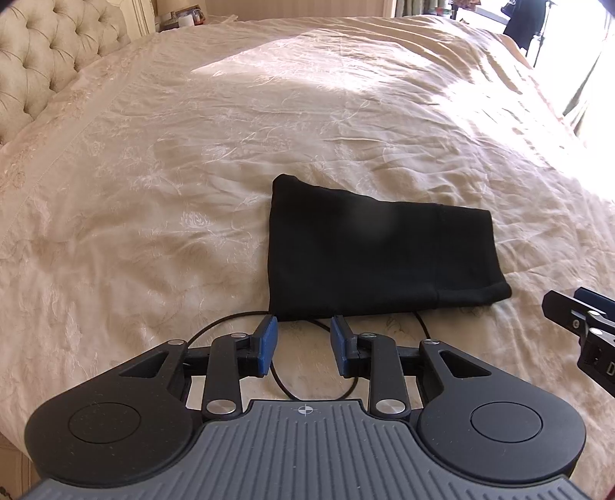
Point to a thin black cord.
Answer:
(238, 315)

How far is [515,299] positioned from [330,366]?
27.8 centimetres

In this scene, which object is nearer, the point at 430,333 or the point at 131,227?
the point at 430,333

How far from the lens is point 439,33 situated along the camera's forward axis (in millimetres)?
807

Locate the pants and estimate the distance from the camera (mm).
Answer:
[369, 254], 361 mm

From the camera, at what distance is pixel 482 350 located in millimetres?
288

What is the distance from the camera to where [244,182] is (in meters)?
0.433

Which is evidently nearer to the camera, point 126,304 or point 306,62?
point 126,304

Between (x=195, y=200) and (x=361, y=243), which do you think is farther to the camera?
(x=195, y=200)

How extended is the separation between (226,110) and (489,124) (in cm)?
63.8

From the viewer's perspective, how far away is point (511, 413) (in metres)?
0.049

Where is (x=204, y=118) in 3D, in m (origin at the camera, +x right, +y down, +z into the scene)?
(-0.222, -0.305, 0.550)

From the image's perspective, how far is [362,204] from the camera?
0.395m

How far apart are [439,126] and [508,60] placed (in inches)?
32.06

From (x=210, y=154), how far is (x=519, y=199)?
22.74 inches

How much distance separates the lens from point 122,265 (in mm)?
364

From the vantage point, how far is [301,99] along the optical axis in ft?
1.901

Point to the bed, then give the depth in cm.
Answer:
(192, 154), 47.6 cm

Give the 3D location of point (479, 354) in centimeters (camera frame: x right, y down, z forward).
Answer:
(21.1, 11.8, 28.6)

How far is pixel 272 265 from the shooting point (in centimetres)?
34.6
